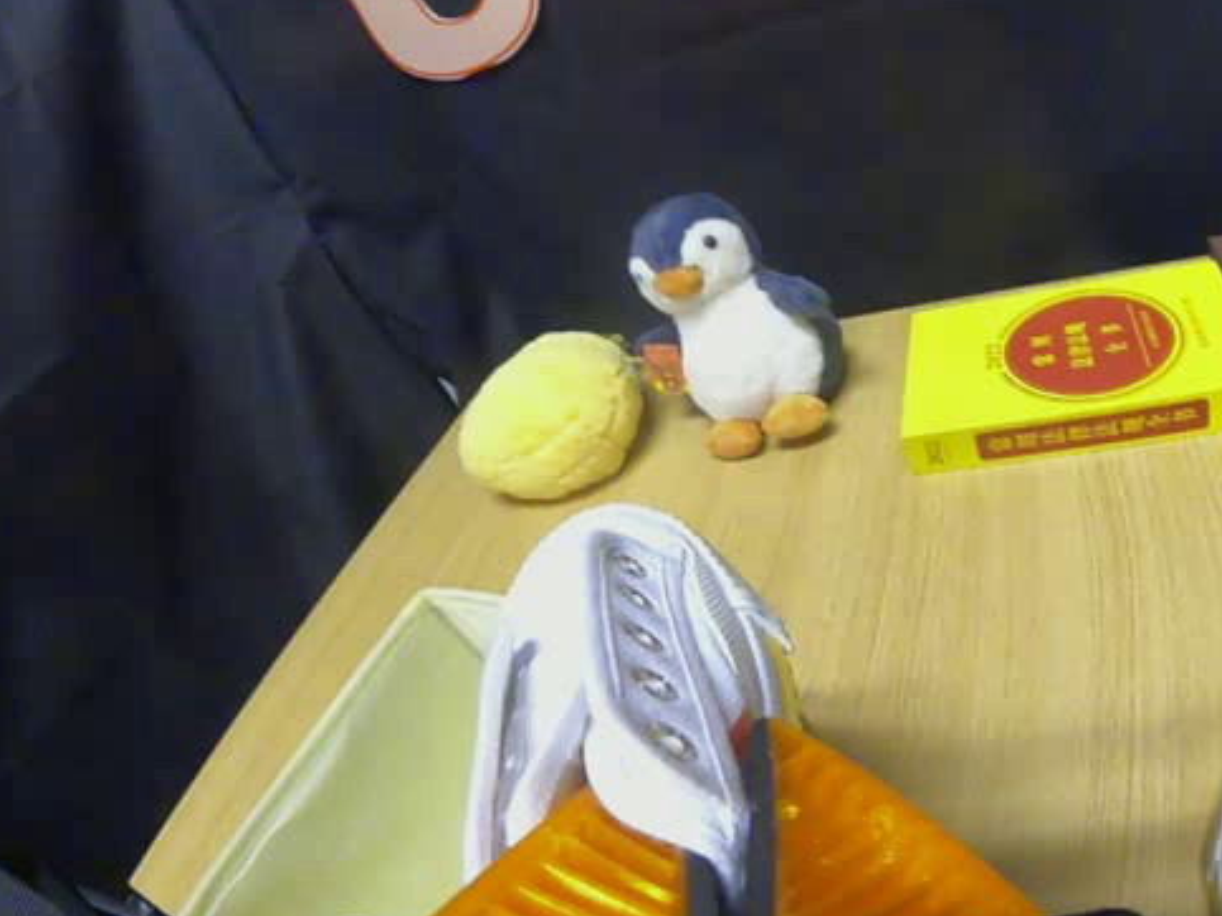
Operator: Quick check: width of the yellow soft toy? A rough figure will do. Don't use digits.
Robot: Fifteen centimetres.
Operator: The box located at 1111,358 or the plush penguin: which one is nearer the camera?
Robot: The box.
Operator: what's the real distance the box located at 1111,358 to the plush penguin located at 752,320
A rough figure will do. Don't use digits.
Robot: Twenty-seven centimetres.
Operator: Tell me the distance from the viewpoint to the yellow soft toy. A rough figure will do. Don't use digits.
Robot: Sixty-six centimetres.
